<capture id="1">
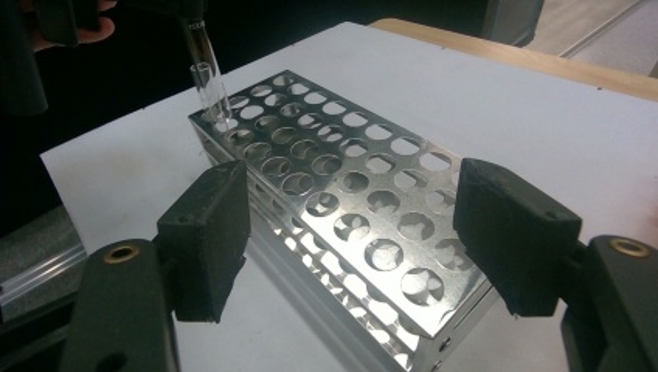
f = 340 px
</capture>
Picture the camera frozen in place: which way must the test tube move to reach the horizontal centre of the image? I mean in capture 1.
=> right
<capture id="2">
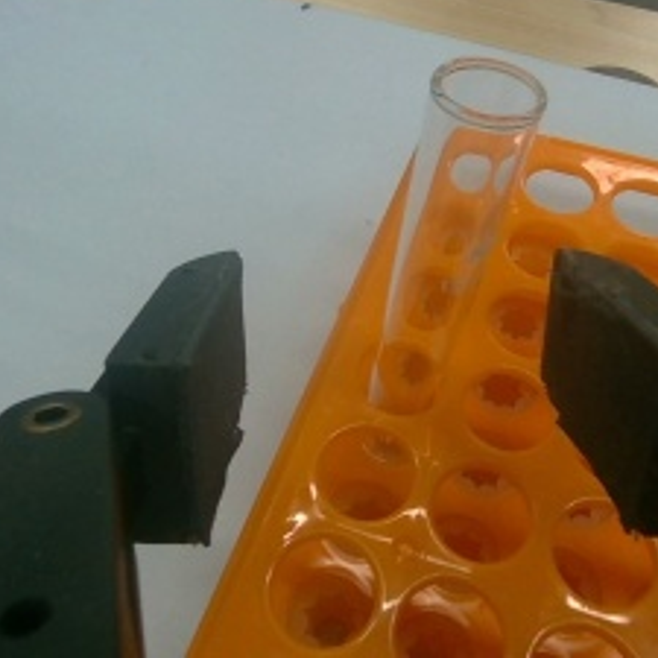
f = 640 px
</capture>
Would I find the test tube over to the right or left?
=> right
